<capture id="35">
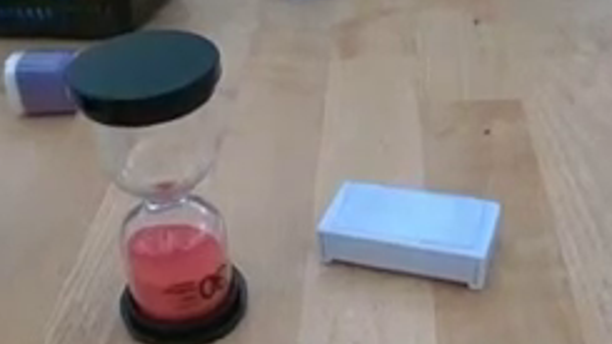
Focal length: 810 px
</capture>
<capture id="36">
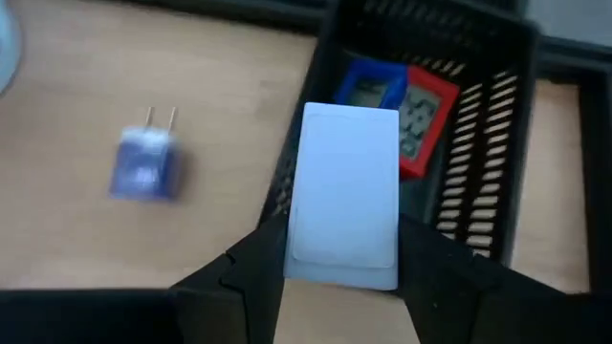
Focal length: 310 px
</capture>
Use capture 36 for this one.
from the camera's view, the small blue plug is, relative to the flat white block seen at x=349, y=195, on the left.
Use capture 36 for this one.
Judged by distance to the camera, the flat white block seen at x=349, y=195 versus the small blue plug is closer.
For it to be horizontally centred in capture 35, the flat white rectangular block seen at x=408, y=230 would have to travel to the left.
